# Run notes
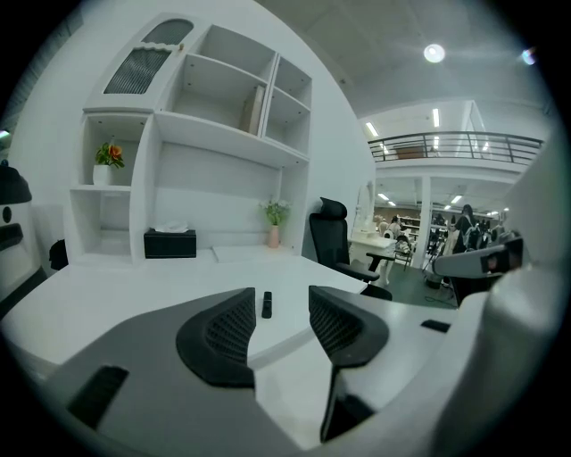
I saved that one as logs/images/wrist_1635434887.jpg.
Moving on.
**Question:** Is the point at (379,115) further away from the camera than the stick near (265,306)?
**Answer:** Yes

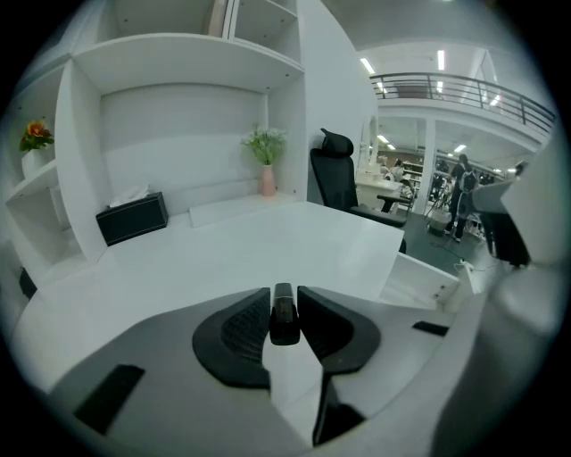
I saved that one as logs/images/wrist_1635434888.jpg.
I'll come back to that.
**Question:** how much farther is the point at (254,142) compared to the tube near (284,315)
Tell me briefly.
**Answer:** About 367 mm.

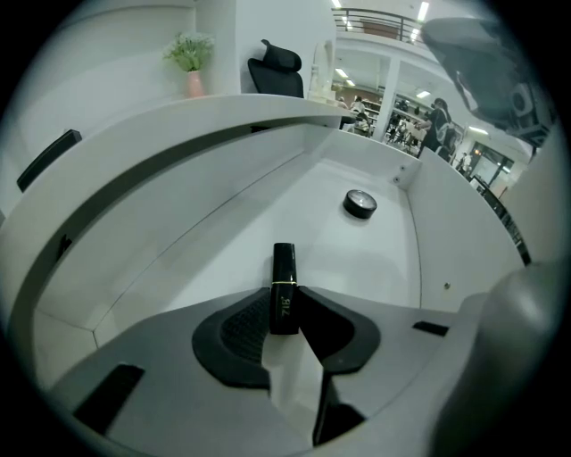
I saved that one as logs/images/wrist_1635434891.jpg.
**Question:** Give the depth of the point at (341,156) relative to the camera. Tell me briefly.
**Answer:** Estimated at 297 mm.

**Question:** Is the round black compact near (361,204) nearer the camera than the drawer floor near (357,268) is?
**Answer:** No

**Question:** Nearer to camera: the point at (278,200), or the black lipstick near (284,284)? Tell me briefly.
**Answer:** The black lipstick near (284,284) is closest.

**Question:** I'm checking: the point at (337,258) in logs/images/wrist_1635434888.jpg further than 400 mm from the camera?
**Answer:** No

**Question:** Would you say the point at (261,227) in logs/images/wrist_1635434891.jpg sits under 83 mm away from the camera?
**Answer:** No

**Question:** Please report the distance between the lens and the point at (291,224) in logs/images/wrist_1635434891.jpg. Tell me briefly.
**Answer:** 165 mm, roughly.

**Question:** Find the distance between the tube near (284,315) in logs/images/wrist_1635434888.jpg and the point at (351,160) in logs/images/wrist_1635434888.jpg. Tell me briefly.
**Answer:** Roughly 1199 mm in a straight line.

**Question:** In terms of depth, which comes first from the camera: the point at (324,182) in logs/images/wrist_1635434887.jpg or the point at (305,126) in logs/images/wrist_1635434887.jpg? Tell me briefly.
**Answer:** It's the point at (305,126) in logs/images/wrist_1635434887.jpg.

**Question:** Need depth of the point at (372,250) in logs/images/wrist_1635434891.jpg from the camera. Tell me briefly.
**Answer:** The camera is 143 mm from the point at (372,250) in logs/images/wrist_1635434891.jpg.

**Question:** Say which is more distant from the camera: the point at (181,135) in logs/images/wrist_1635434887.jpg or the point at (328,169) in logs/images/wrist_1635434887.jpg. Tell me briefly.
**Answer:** That's the point at (328,169) in logs/images/wrist_1635434887.jpg.

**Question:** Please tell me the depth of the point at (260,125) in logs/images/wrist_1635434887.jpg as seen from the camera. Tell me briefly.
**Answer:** Roughly 472 mm.

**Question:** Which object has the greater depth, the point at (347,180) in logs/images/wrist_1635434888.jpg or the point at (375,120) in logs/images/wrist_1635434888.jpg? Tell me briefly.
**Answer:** That would be the point at (375,120) in logs/images/wrist_1635434888.jpg.

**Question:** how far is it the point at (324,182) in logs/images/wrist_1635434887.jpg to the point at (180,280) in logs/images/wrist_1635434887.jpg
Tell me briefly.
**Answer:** Estimated: 1146 mm.

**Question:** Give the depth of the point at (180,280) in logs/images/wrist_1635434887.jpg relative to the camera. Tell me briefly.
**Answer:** Depth: 306 mm.

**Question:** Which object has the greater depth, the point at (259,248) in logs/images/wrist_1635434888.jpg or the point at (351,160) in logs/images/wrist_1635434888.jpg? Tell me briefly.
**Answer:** The point at (351,160) in logs/images/wrist_1635434888.jpg lies farther out.

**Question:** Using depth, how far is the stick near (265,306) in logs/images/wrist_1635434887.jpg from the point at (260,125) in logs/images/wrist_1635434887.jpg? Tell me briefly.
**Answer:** approx 620 mm

